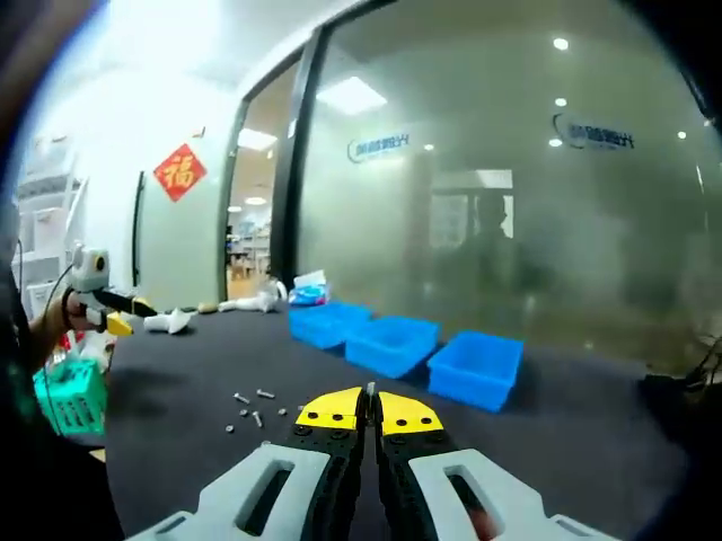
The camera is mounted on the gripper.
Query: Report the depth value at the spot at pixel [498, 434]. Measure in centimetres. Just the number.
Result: 20.3
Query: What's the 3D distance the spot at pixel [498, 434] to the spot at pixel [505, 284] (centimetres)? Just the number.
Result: 37.4
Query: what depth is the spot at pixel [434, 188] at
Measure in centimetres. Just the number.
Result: 58.2
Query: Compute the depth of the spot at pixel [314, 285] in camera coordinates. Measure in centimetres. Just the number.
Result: 76.5
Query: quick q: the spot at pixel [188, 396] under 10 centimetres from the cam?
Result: No.
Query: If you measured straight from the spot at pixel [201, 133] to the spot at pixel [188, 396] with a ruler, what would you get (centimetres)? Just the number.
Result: 189.6
